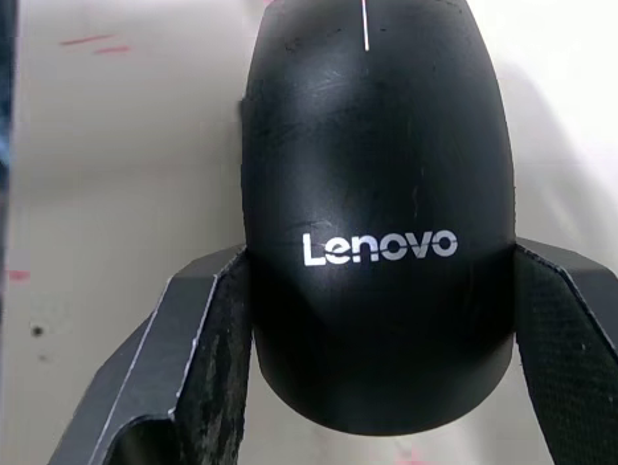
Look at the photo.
Of the two, the cover at (380, 175) and point (425, 456), the one nearest the camera is the cover at (380, 175).
Seen from the camera, of point (592, 156) and point (475, 93) the further one is point (592, 156).
Measured from the camera, point (324, 39) is 3.9 inches away.
Measured point to point, the cover at (380, 175) and point (184, 278) are 1.4 inches apart.
In this photo, of point (565, 143) and point (184, 278), the one closer to the camera is point (184, 278).
From the viewpoint of this photo, point (451, 77) is 3.8 inches away.
